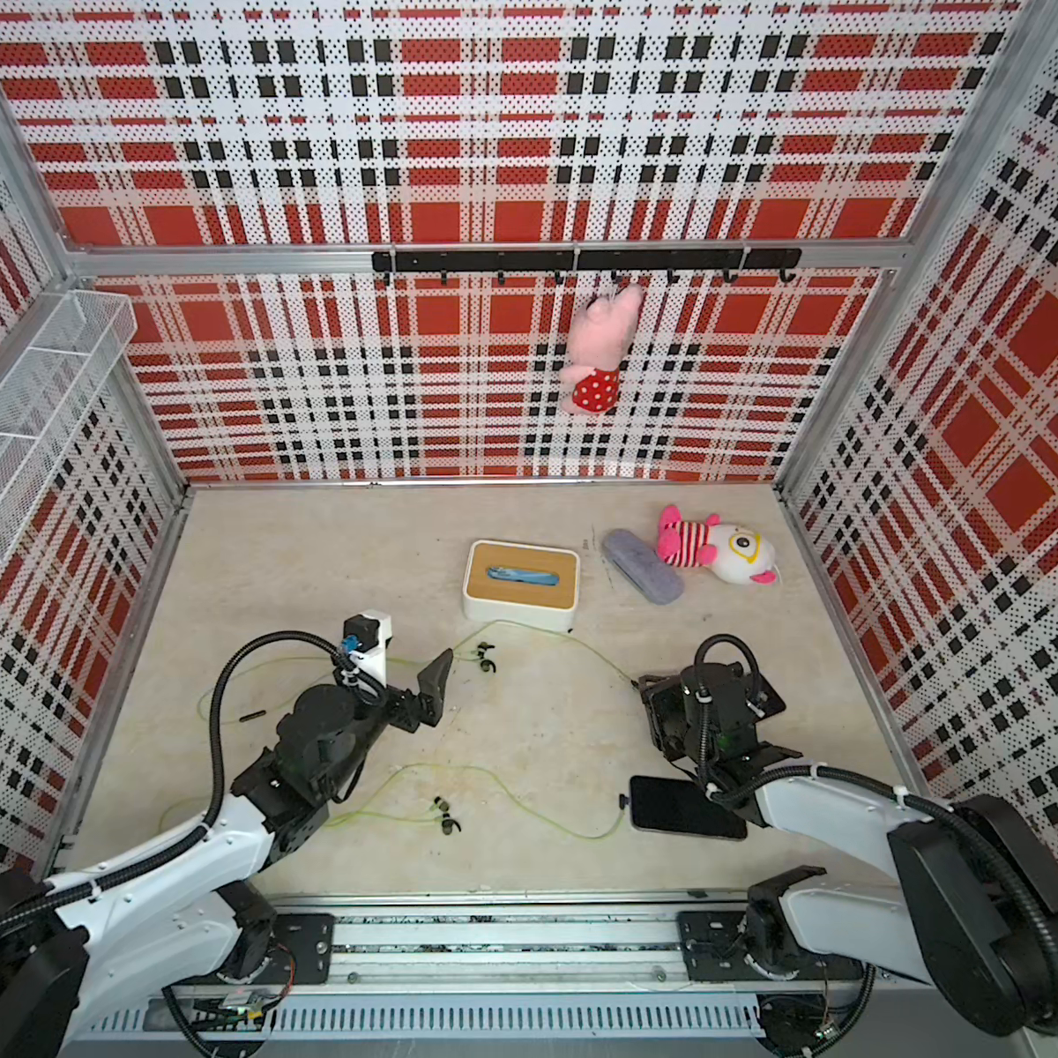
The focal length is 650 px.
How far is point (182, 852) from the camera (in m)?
0.521
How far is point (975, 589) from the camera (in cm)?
82.8
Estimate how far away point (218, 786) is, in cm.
58.3
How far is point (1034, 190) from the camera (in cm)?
74.4
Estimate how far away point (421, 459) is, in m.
1.267
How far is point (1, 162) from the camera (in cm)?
79.5
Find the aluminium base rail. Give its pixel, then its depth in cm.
(586, 975), 74.0 cm
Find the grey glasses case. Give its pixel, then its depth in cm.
(633, 556), 108.6 cm
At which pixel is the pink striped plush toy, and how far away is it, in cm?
(738, 555), 102.8 cm
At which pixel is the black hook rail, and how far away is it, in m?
(732, 260), 0.892 m
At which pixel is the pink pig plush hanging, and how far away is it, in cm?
(599, 334), 93.3 cm
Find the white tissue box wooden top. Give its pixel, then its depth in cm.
(537, 586), 106.0 cm
